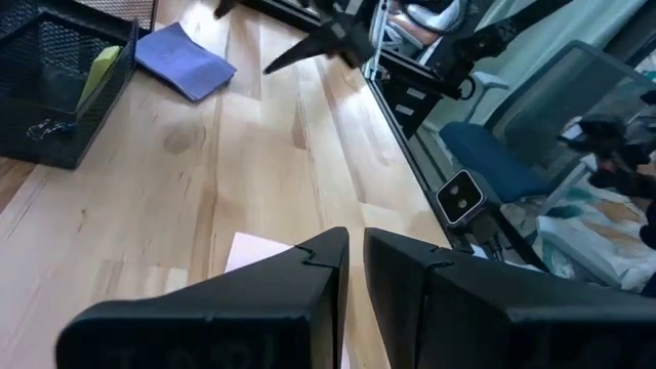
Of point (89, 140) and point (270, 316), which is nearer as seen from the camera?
point (270, 316)

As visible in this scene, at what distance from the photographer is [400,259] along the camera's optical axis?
0.240 feet

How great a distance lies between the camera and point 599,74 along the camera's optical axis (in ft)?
5.064

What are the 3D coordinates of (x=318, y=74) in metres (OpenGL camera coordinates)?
(-0.017, 0.161, -0.474)

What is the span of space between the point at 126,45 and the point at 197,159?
0.091m

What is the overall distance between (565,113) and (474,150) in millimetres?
538

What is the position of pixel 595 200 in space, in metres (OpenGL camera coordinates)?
(1.329, -0.066, -1.648)

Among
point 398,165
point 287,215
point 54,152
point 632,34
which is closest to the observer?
point 54,152

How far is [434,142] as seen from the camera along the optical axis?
101.96 inches

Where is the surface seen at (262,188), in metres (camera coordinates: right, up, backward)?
(-0.051, -0.001, -0.254)

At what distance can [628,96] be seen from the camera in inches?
58.28

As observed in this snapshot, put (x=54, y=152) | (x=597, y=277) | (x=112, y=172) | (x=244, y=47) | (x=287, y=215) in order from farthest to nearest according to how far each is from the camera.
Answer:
(x=597, y=277) > (x=244, y=47) > (x=287, y=215) > (x=112, y=172) > (x=54, y=152)

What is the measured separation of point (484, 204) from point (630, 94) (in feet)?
5.729

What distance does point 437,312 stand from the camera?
57 millimetres

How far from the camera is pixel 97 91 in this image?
0.192 metres

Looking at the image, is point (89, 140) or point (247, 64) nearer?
point (89, 140)

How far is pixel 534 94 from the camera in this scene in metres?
1.718

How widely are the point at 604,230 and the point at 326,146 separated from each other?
1.853m

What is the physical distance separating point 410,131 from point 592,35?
5.924 feet

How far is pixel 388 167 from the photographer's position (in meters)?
0.370

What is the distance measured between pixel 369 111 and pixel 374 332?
1.053 ft

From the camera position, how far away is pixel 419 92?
2.304 feet

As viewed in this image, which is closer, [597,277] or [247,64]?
[247,64]
